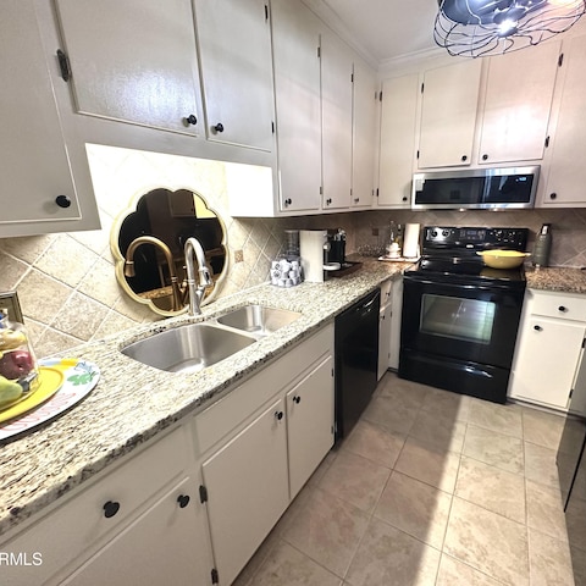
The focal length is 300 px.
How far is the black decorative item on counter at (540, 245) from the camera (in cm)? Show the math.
Edge pixels: (545, 223), (539, 267)
Physical span ≈ 33.6 cm
Span in the image = √((545 - 539)² + (267 - 223)²) = 44 px
Depth = focal length · physical span / span in the image = 300 · 33.6 / 44 = 229.1 cm
